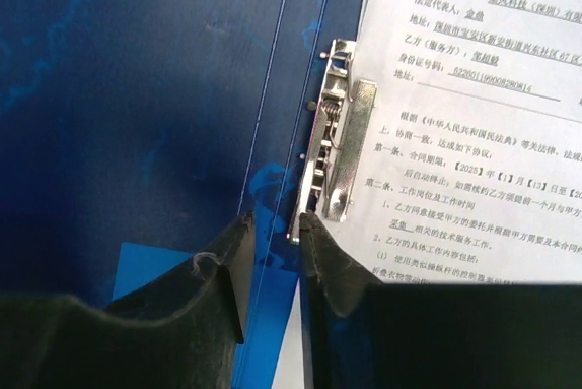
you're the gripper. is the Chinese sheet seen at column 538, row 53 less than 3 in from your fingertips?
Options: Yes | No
No
